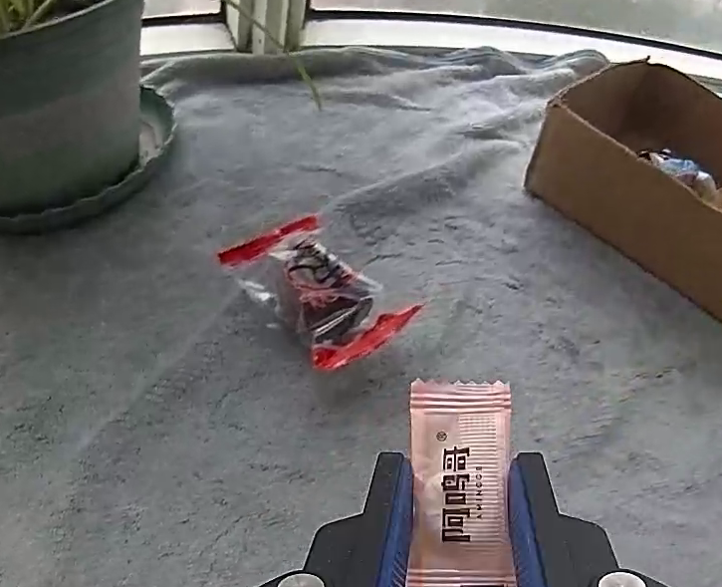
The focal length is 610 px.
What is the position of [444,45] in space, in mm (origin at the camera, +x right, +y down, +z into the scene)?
(64, -205, 474)

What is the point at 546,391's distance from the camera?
0.842ft

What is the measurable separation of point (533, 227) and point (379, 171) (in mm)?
95

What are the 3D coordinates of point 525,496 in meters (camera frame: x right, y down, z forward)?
(0.027, 0.035, 0.097)

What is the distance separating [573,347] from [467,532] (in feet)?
0.60

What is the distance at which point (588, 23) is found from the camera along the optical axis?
1.721 feet

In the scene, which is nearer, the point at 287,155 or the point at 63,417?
the point at 63,417

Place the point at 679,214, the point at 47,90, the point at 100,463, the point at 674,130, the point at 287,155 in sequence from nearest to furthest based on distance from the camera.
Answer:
1. the point at 100,463
2. the point at 47,90
3. the point at 679,214
4. the point at 287,155
5. the point at 674,130

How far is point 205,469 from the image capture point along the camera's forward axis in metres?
0.22

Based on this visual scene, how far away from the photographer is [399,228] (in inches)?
12.65

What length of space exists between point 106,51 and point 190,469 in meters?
0.19

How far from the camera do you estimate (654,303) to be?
0.30 meters

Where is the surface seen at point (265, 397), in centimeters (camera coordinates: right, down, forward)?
(-3.9, 4.1, 24.1)

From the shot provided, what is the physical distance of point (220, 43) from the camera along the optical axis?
1.416ft

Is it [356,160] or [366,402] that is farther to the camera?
[356,160]

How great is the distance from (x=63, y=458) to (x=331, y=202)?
18.4cm

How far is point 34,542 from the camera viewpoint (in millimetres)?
186

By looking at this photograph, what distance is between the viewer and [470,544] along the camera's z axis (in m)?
0.11

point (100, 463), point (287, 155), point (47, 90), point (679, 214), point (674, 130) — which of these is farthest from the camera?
point (674, 130)

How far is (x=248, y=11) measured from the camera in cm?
41.1

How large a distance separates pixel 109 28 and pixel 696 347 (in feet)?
1.08

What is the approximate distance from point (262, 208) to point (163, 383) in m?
0.12

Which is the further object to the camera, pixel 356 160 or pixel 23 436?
pixel 356 160
